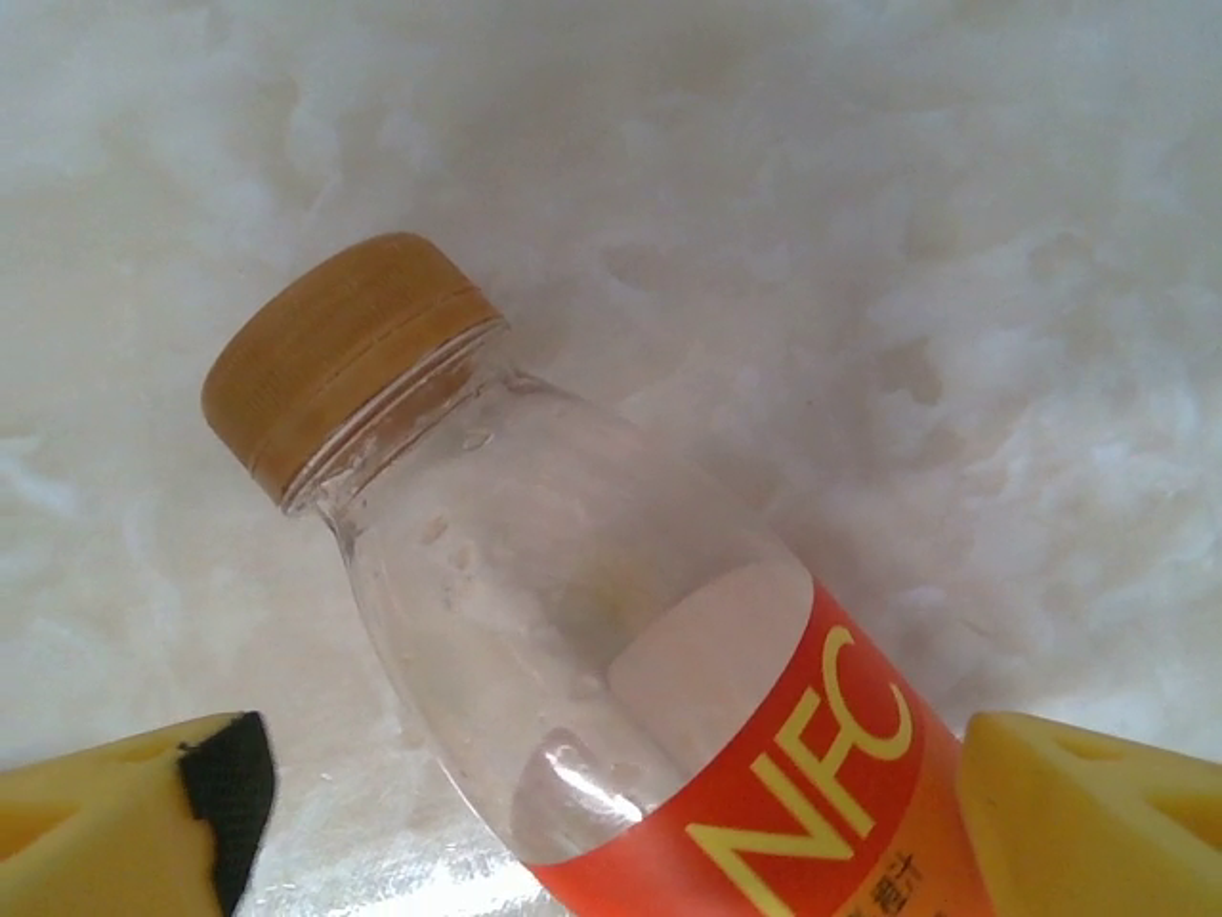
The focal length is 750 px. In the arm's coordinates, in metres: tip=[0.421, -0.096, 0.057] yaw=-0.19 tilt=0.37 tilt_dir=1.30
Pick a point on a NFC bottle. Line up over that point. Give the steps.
NFC bottle: at (575, 631)
Going straight down, the gripper lands at: (616, 750)
Error right in the picture ≈ -0.004 m
Error up in the picture ≈ 0.017 m
Picture right, in the arm's axes = (cos(yaw), sin(yaw)) = (cos(-0.19), sin(-0.19)) = (0.982, -0.189)
Picture up, in the arm's axes = (-sin(yaw), cos(yaw)) = (0.189, 0.982)
Move = error right × picture right + error up × picture up = -0.004 × (0.982, -0.189) + 0.017 × (0.189, 0.982) = (-0.001, 0.017) m
Target = tip + move = (0.421, -0.096) + (-0.001, 0.017) = (0.420, -0.079) m
Length of the move = √((-0.001)² + 0.017²) = 0.017 m
Lined up before moving (within 0.02 m)? 0.017 < 0.02, so yes
